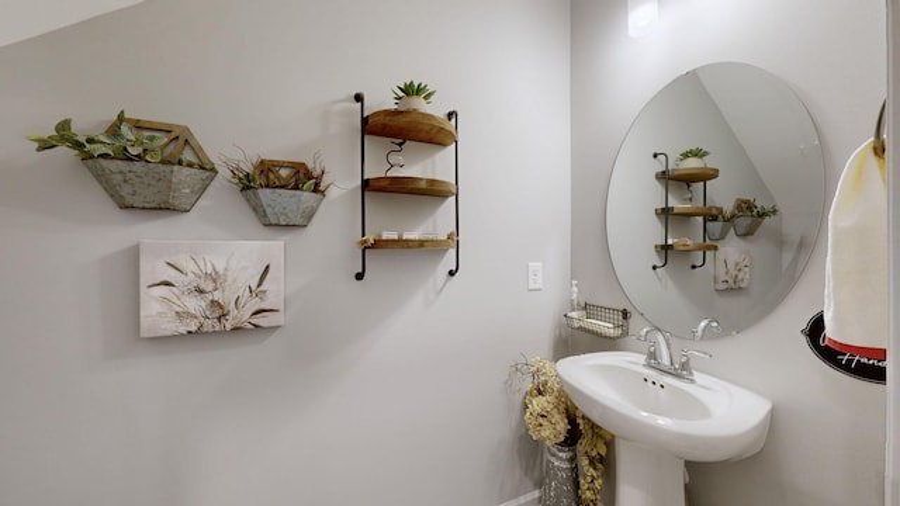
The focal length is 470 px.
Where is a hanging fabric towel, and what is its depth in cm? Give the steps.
Location: (858, 259)
Edge pixels: (858, 354), (864, 144)
Span in pixels = sqrt((864 - 858)**2 + (354 - 144)**2) = 210 px
Actual span ~ 40.1 cm
Depth = focal length * actual span / span in pixels = 470 * 40.1 / 210 = 89.7 cm
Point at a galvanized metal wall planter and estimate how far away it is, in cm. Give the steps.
Location: (283, 205)
Edge pixels: (243, 197), (318, 208)
Span in pixels = sqrt((318 - 243)**2 + (208 - 197)**2) = 76 px
Actual span ~ 25.5 cm
Depth = focal length * actual span / span in pixels = 470 * 25.5 / 76 = 157.7 cm
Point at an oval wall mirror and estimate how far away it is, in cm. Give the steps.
Location: (747, 169)
Edge pixels: (677, 335), (753, 68)
Span in pixels = sqrt((753 - 677)**2 + (335 - 68)**2) = 278 px
Actual span ~ 98.1 cm
Depth = focal length * actual span / span in pixels = 470 * 98.1 / 278 = 165.9 cm
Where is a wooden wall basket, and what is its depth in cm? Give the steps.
Location: (156, 174)
Edge pixels: (96, 179), (211, 165)
Span in pixels = sqrt((211 - 96)**2 + (179 - 165)**2) = 116 px
Actual span ~ 35.2 cm
Depth = focal length * actual span / span in pixels = 470 * 35.2 / 116 = 142.6 cm
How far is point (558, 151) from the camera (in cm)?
226.7
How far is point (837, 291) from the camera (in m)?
0.928
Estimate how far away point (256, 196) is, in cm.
156.4
